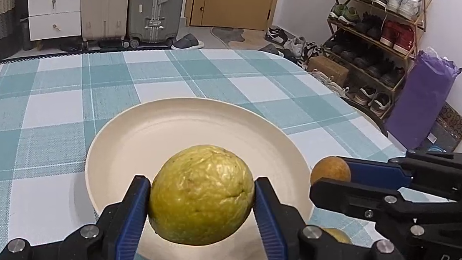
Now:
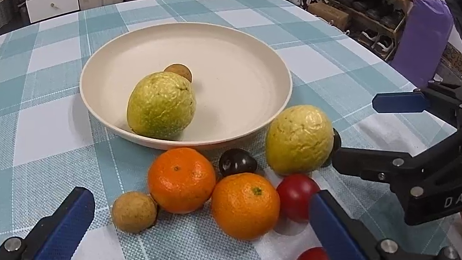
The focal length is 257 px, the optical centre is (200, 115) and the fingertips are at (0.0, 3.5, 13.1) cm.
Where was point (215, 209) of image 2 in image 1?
out of view
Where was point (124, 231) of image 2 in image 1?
out of view
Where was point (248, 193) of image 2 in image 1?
out of view
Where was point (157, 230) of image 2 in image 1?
out of view
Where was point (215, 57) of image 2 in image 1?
[230, 141]
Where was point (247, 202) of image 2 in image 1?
out of view
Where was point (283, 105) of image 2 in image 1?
[307, 217]
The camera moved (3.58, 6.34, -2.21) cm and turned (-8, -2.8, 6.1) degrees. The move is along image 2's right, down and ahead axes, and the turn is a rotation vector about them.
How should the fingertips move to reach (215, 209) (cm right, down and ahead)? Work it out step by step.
In image 1: out of view, so can't triangulate
Depth by eye ≈ 16.3 cm
Right of the camera ≈ 1.0 cm
Down from the camera ≈ 6.3 cm
Offset = (right, down, depth) - fingertips = (1.0, 6.3, 16.3) - (0.0, 3.5, 13.1) = (1.0, 2.8, 3.2) cm
Between the fingers? no
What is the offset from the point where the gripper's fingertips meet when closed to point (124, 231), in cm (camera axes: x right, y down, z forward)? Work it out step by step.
In image 1: out of view, so can't triangulate
Depth by eye ≈ 15.6 cm
Right of the camera ≈ -5.2 cm
Down from the camera ≈ 7.8 cm
Offset = (right, down, depth) - fingertips = (-5.2, 7.8, 15.6) - (0.0, 3.5, 13.1) = (-5.2, 4.3, 2.5) cm
Between the fingers? no
